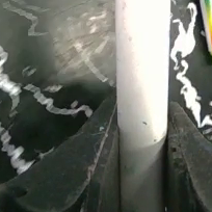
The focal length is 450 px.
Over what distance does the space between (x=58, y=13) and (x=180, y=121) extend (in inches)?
2.27

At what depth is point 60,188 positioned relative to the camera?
0.08 meters

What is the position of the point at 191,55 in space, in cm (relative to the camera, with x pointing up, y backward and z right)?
(2.0, -17.1, 3.3)

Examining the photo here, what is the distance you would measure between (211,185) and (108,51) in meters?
0.09

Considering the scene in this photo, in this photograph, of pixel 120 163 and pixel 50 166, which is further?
pixel 120 163

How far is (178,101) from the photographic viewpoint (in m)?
0.17

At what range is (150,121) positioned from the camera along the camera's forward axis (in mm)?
112

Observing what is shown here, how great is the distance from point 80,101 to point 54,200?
0.279 ft

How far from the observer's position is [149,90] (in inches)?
4.26

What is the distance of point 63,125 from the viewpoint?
6.16 inches

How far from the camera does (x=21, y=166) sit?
0.15m

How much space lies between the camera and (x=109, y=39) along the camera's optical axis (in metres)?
0.16

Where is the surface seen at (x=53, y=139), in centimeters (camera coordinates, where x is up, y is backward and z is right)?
(-1.1, -15.6, -1.7)

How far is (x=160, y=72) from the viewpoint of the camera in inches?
4.22

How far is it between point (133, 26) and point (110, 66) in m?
0.06
